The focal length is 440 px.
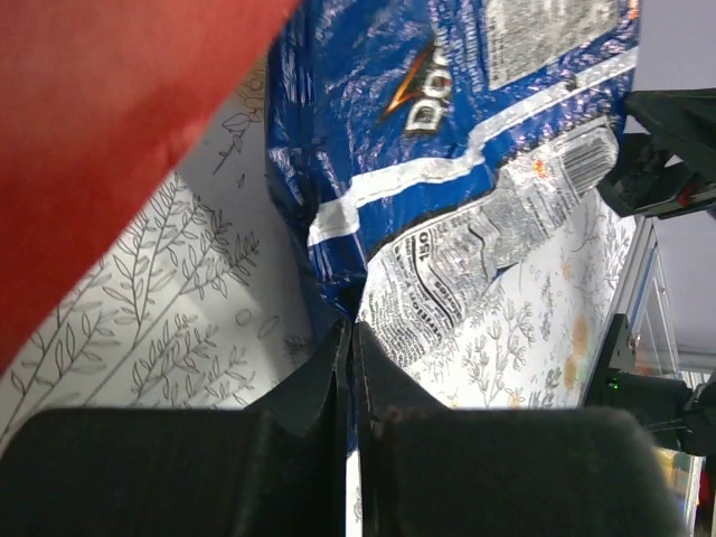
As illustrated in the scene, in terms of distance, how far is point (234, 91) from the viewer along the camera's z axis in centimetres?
16.2

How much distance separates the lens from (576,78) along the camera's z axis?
0.850 ft

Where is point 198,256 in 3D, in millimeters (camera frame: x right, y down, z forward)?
(-56, -6, 151)

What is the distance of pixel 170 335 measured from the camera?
5.63 inches

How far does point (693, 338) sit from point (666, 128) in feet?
1.90

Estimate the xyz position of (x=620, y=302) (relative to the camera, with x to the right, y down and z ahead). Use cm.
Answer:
(29.5, 3.2, 49.0)

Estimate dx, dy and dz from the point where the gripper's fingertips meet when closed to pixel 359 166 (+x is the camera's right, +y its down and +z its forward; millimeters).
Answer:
(4, -57, 5)

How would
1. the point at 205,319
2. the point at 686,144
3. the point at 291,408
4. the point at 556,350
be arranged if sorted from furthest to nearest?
the point at 556,350 > the point at 686,144 > the point at 205,319 > the point at 291,408

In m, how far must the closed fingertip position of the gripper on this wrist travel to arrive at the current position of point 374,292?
0.03

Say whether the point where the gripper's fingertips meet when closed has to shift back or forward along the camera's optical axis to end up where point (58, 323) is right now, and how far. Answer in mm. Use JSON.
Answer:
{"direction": "back", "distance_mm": 28}

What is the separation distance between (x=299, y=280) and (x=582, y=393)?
336 mm

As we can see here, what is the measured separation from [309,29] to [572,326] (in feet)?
1.14

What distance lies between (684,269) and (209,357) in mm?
711

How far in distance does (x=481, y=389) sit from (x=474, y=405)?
11mm

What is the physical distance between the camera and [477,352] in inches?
10.80

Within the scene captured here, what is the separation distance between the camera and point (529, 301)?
328 mm

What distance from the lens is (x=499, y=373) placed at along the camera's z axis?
0.962 ft

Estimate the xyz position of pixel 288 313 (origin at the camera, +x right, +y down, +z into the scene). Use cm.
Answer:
(-2.9, 1.6, 17.6)

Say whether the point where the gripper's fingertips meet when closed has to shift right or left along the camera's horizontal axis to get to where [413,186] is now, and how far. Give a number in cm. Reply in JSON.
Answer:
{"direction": "right", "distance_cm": 2.6}

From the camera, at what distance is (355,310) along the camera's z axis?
5.82 inches

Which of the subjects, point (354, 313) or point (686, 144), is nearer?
point (354, 313)

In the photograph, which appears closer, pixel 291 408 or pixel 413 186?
pixel 291 408

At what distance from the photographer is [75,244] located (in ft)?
0.40

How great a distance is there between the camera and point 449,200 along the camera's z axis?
0.20 m

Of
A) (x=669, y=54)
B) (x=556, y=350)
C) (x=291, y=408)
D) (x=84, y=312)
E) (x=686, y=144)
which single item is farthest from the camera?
(x=669, y=54)

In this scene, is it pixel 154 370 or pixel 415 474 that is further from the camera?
pixel 154 370

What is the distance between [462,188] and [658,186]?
8.74 inches
